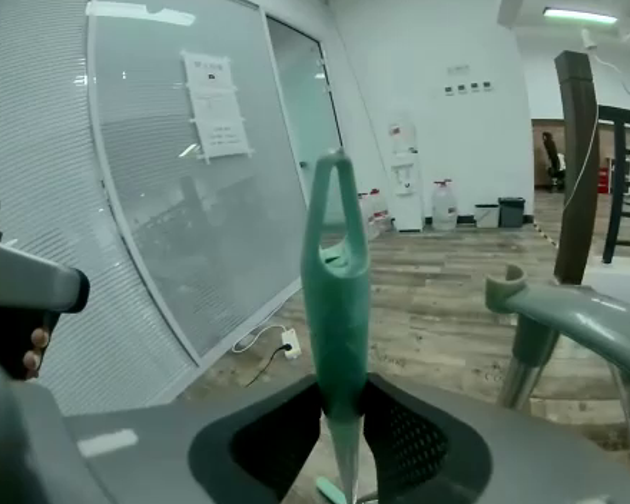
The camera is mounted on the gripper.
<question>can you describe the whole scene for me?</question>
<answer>a green tool-like object with a loop at the top stands upright between two dark gripper fingers in an office-like room. there's a frosted glass partition with a paper notice on the left, and a water dispenser, big water bottles and bins by the white wall at the back. a greenish-grey curved piece and a dark wooden post are on the right, and a power strip sits on the floor by the glass.</answer>
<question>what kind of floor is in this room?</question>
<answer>wood-look plank flooring</answer>
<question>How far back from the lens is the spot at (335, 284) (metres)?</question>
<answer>0.08 metres from the camera.</answer>
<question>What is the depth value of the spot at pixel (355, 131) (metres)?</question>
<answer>Its depth is about 2.35 metres.</answer>
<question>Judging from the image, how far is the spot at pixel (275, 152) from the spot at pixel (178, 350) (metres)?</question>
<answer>About 1.41 metres apart.</answer>
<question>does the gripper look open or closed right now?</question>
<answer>closed around the green thing</answer>
